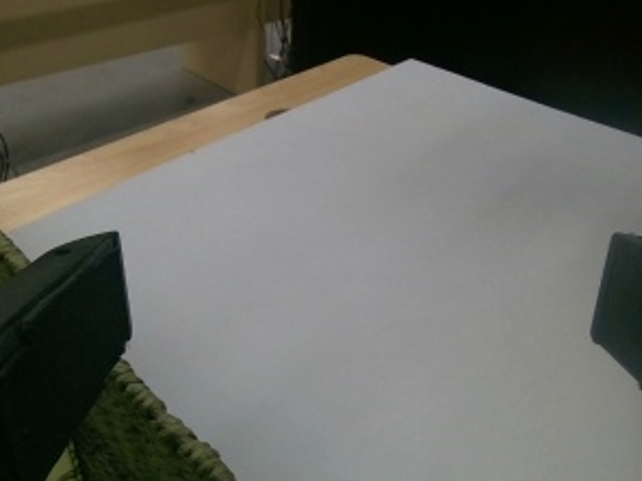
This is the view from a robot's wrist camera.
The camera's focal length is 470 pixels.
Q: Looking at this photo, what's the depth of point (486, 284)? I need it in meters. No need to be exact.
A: ~0.35 meters
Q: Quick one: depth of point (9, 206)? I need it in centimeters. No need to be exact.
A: ~41 centimeters
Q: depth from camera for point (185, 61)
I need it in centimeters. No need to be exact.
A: ~234 centimeters
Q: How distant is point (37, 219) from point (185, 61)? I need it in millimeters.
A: ~2201 millimeters
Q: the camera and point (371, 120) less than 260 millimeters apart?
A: no
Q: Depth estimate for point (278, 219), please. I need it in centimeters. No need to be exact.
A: ~39 centimeters
